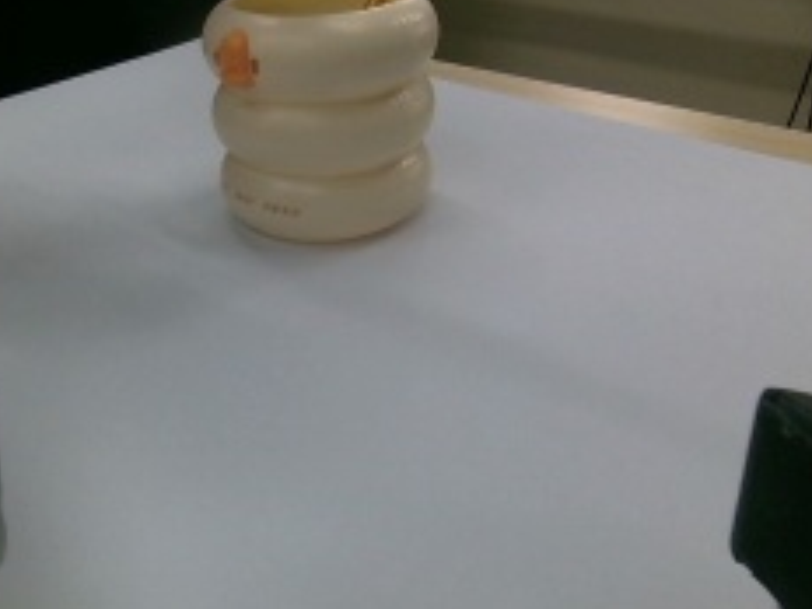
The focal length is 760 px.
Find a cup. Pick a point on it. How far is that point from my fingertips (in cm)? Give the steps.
Where the fingertips would meet: at (357, 406), depth ≈ 11.2 cm
Cup: at (327, 103), depth ≈ 31.0 cm
Forward = object depth − fingertip depth = 31.0 − 11.2 = 19.8 cm
Right of the fingertips ≈ 0.3 cm
Down from the fingertips ≈ -11.2 cm
Total distance = √(forward² + right² + down²) = √(19.8² + 0.3² + (-11.2)²) = 22.8 cm
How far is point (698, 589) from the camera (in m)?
0.193
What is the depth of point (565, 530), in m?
0.211
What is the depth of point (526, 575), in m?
0.200
